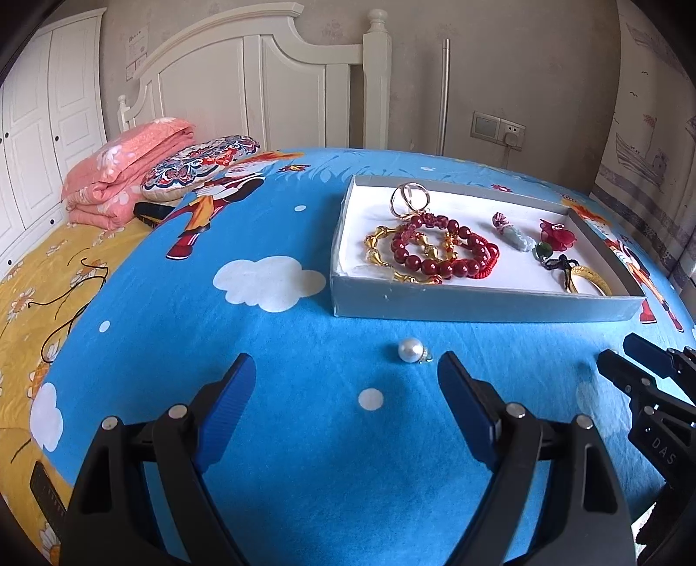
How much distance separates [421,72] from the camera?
591 millimetres

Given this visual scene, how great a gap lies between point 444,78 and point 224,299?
2.467 ft

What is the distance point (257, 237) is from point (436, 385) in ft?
0.633

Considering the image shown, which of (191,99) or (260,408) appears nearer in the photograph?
(260,408)

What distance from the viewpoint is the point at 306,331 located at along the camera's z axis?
0.515 feet

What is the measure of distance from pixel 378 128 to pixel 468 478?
2.710 ft

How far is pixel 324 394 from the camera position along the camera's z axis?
12.7 cm

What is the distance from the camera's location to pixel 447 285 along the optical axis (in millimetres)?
140

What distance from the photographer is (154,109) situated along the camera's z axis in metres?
0.851

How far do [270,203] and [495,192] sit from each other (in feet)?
0.845

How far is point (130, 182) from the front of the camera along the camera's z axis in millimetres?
658

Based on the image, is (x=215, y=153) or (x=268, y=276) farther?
(x=215, y=153)

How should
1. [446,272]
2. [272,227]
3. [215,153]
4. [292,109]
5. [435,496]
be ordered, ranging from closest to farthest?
[435,496] < [446,272] < [272,227] < [215,153] < [292,109]

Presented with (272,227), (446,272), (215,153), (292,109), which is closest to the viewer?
(446,272)

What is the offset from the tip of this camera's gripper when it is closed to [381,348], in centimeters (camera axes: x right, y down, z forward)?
(2.0, 0.0, 1.7)

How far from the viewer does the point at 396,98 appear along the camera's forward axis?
670mm

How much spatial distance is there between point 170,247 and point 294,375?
20.2 centimetres

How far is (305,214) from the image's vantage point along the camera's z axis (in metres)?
0.265

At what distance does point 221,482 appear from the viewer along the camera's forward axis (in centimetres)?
8.9

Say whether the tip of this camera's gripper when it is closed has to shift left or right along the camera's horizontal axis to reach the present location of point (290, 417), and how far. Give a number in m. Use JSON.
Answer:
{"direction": "left", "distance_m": 0.027}

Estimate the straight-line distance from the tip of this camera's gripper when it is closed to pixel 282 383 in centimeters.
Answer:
3.7

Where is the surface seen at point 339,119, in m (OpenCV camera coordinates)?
(-0.022, -0.527, 0.729)

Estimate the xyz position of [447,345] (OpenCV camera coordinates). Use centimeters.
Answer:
(5.9, 3.4, 14.8)

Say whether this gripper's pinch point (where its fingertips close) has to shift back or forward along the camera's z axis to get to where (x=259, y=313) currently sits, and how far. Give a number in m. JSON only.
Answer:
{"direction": "forward", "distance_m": 0.037}

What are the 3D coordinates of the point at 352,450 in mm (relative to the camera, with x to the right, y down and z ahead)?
(2, 74, 106)

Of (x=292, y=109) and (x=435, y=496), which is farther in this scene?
(x=292, y=109)

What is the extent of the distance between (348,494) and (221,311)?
13.6 centimetres
